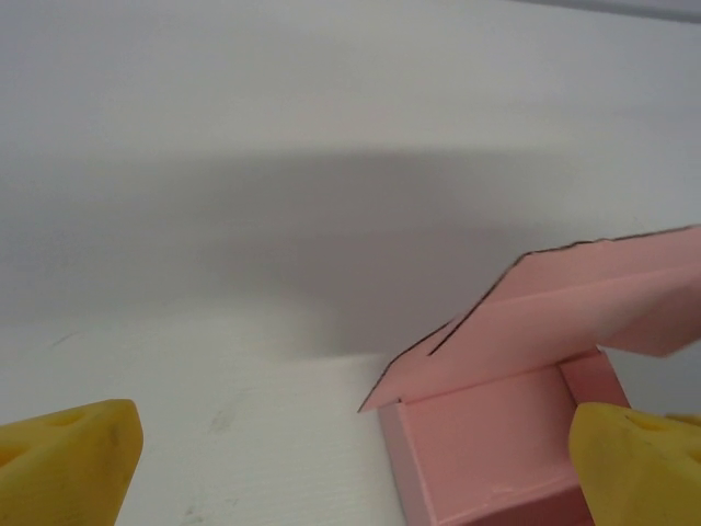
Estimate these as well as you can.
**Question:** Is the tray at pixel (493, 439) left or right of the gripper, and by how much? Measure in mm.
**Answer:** right 94

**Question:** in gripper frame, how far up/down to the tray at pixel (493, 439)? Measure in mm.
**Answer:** down 161

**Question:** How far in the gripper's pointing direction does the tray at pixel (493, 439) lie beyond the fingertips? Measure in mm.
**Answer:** 138

